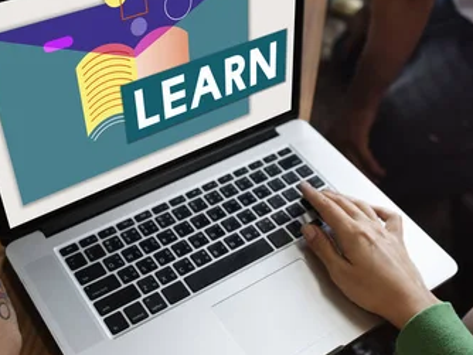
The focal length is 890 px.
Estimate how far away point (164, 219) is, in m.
0.78
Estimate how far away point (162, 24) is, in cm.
75.3
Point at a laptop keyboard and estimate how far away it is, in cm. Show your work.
Position in the image: (190, 239)
Edges: (85, 293), (317, 177)
Size in the image = √((317 − 85)² + (293 − 177)²) = 259 px
True size ≈ 22.5 cm
Depth = focal length × true size ÷ size in the image = 890 × 22.5 ÷ 259 = 77.3 cm
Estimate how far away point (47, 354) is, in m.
0.71
